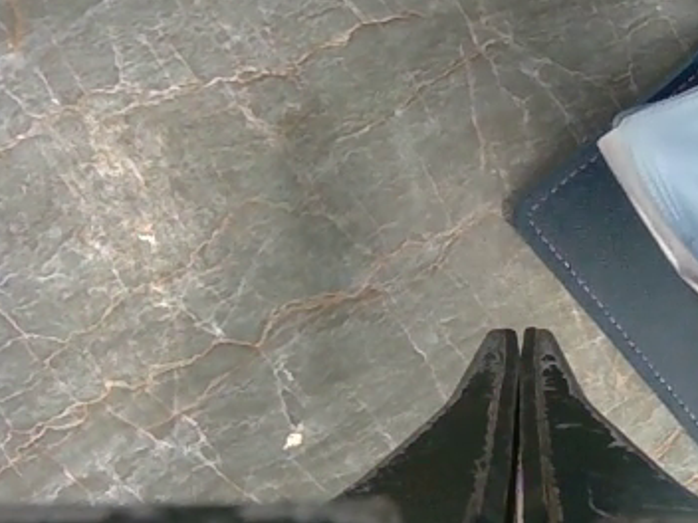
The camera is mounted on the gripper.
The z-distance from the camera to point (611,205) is 20.7 centimeters.
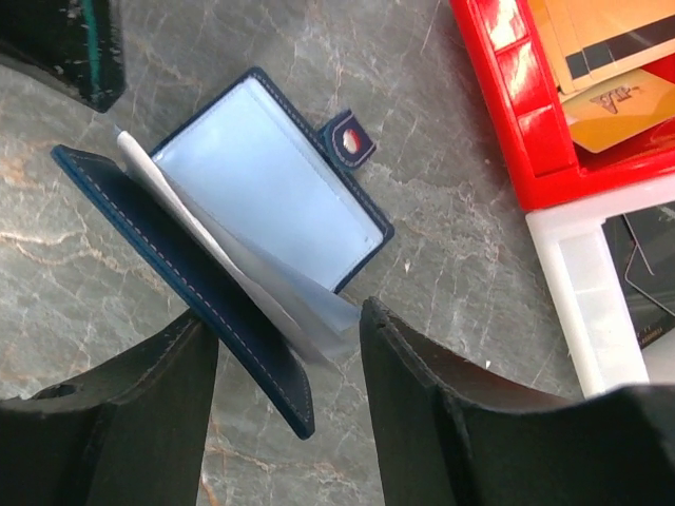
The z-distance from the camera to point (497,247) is 25.7 centimeters.
